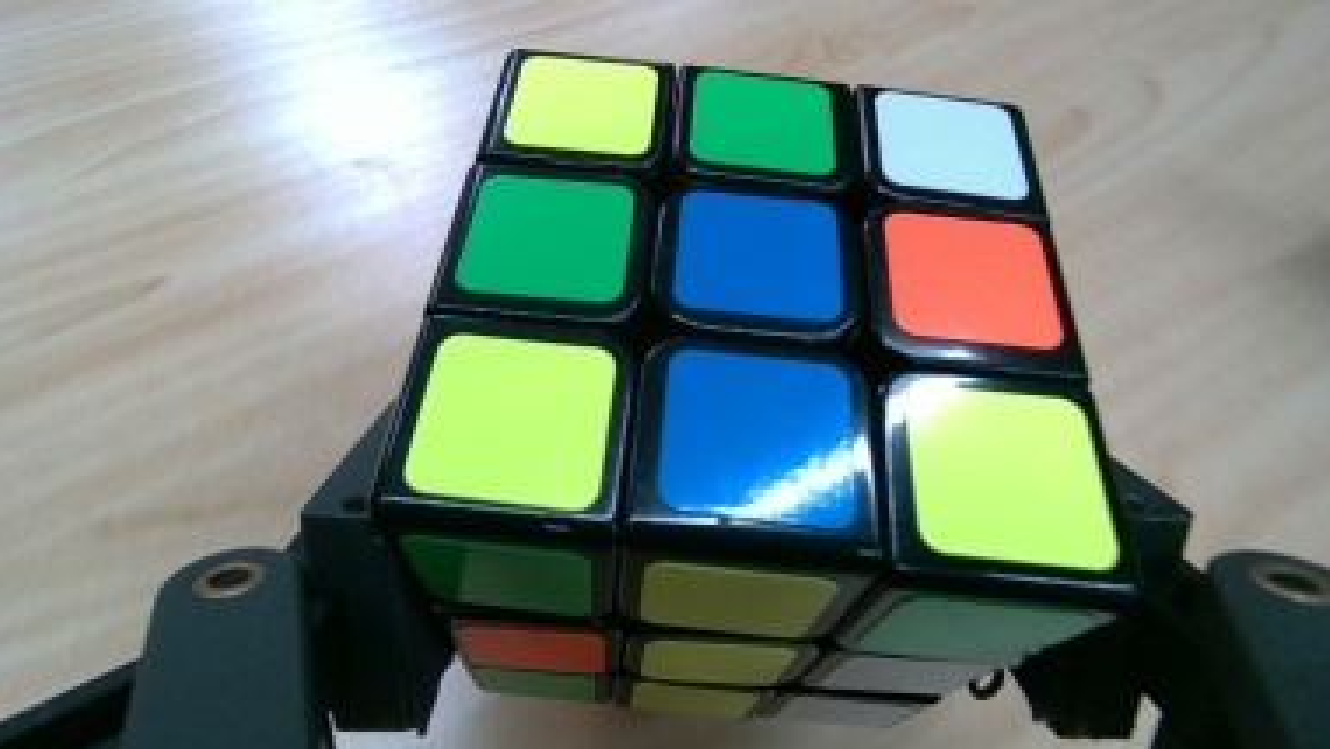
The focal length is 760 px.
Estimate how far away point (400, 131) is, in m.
0.206
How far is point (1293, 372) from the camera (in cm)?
17.5
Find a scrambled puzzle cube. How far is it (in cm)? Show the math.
Position in the image: (747, 498)
Edge pixels: (413, 363), (1096, 430)
Apparent size = sqrt((1096 - 413)**2 + (430 - 363)**2) = 686 px
Real size ~ 6.1 cm
Depth = focal length * real size / apparent size = 760 * 6.1 / 686 = 6.8 cm
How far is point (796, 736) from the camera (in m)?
0.126
